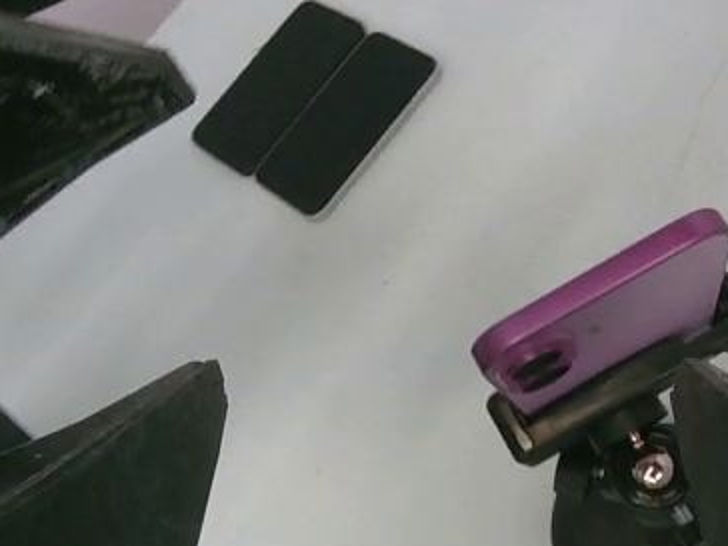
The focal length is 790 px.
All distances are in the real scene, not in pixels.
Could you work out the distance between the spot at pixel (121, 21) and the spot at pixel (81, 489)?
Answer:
Approx. 0.697 metres.
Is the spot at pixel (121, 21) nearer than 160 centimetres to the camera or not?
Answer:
Yes.
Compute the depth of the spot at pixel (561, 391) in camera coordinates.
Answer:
Approx. 0.235 metres.
